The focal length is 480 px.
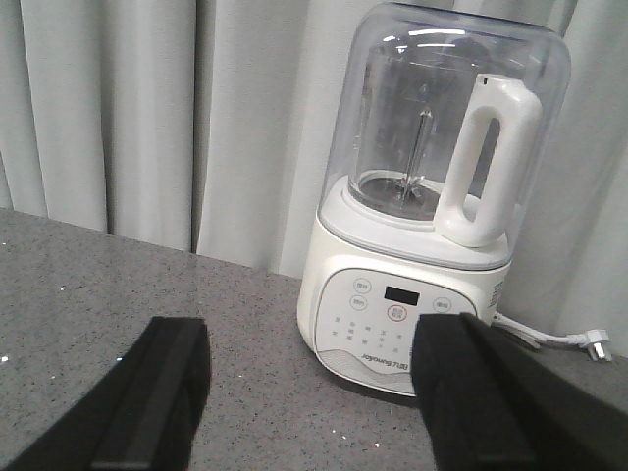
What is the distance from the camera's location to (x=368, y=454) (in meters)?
0.433

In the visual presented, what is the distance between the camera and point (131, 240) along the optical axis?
2.306ft

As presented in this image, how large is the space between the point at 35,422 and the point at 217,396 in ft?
0.504

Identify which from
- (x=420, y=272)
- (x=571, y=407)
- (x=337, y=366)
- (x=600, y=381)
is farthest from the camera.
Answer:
(x=600, y=381)

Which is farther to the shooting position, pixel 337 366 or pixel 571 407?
pixel 337 366

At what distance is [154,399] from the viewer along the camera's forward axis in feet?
0.269

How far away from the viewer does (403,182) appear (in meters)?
0.486

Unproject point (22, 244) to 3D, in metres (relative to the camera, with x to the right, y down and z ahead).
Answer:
(-0.388, 0.035, 0.655)

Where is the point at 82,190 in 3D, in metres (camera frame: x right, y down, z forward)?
(-0.325, -0.039, 0.692)

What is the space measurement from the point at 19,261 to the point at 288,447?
1.399ft

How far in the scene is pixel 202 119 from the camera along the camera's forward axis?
0.625 m

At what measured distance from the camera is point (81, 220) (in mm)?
715

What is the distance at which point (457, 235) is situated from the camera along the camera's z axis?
44.7 cm

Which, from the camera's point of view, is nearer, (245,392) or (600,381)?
(245,392)

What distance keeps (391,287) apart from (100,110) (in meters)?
0.463

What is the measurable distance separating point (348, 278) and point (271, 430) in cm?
15.5

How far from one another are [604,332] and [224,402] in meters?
0.461

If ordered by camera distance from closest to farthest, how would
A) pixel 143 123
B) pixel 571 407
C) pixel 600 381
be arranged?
pixel 571 407
pixel 600 381
pixel 143 123

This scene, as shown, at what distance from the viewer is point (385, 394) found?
49.7 cm

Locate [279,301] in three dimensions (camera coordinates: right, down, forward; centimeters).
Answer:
(-4.3, 10.6, 61.7)

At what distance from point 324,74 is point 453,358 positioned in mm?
504

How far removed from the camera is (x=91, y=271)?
622mm
